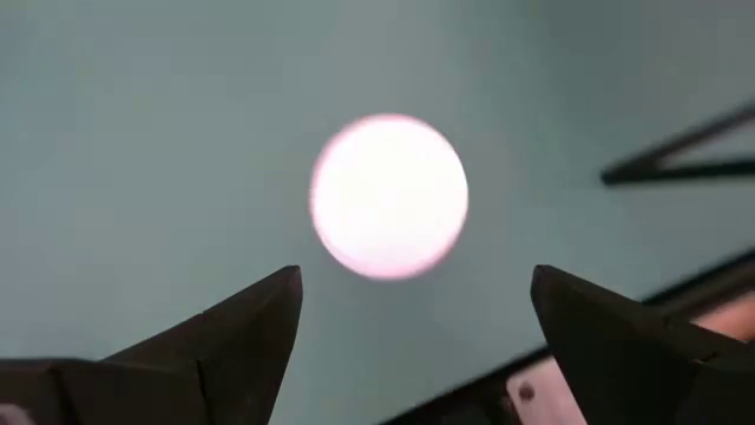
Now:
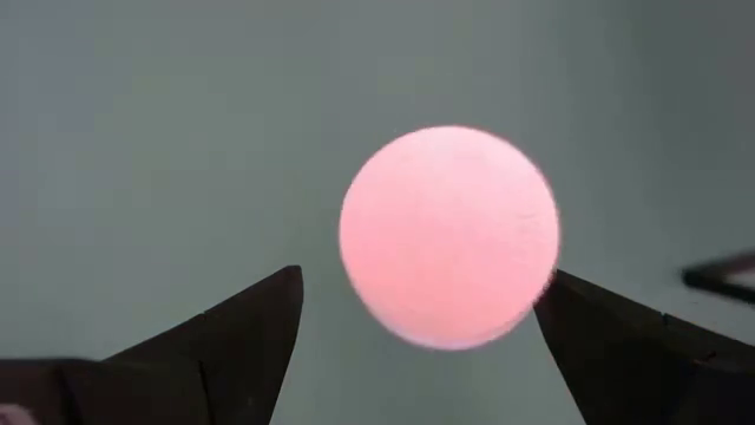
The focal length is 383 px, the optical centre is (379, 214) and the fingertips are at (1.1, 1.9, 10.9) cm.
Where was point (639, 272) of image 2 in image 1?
[561, 181]
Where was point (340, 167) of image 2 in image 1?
[299, 160]
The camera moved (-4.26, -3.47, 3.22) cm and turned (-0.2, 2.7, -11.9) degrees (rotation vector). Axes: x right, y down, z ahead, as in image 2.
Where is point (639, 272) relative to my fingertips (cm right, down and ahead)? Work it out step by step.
Match in image 1: (561, 181)
Lens distortion: small
With the camera's turn undone = (561, 181) rotated by (0.2, -2.7, 11.9) degrees = (542, 216)
Disparity in x = 542 - 639 = -97 px
Pixels from centre = 542 - 379 = 163 px
Depth = (focal length * move right - pixels from centre * move ahead) / disparity = (383 * (-4.26) - 163 * 3.22) / (-97) = (-1631.58 - 524.86) / (-97) = -2156.44 / (-97) = 22.2 cm
Right of the camera: about 15.3 cm
Down from the camera: about 3.4 cm
Offset = (right, down, depth) - fingertips = (15.3, 3.4, 22.2) - (1.1, 1.9, 10.9) = (14.2, 1.5, 11.3) cm
Between the fingers? no
